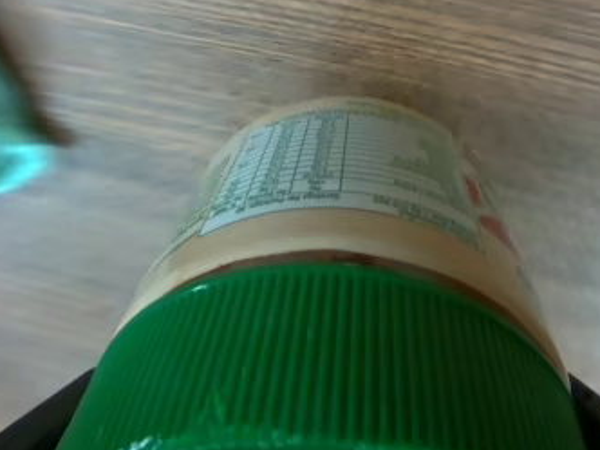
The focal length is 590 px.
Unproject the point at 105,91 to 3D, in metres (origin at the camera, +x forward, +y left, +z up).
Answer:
(0.162, 0.053, 0.037)

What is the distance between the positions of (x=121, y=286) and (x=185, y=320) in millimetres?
143

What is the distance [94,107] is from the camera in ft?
0.544

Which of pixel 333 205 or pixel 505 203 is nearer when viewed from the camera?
pixel 333 205

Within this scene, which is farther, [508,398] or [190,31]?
[190,31]

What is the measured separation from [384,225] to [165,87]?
3.98 inches

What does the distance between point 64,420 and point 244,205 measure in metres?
0.035

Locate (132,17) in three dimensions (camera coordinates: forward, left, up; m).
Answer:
(0.149, 0.043, 0.053)

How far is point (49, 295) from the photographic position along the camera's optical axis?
212 mm

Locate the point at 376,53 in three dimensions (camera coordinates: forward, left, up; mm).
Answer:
(138, -19, 41)

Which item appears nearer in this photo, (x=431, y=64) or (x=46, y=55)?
(x=431, y=64)

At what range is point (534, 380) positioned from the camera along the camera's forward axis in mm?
67

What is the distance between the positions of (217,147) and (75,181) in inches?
1.97

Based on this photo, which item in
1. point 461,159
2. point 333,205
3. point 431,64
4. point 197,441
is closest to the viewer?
point 197,441

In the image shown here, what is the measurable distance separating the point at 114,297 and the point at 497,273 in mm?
157

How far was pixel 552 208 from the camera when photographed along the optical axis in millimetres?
149

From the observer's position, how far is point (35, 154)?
16.9 cm

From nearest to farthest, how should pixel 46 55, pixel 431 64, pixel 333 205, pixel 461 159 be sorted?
1. pixel 333 205
2. pixel 461 159
3. pixel 431 64
4. pixel 46 55

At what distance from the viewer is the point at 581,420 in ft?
0.247

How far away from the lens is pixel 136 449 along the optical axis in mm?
55

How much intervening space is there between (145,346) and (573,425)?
0.169 ft

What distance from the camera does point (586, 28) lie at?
0.124 meters

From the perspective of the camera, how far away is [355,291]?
0.064 m
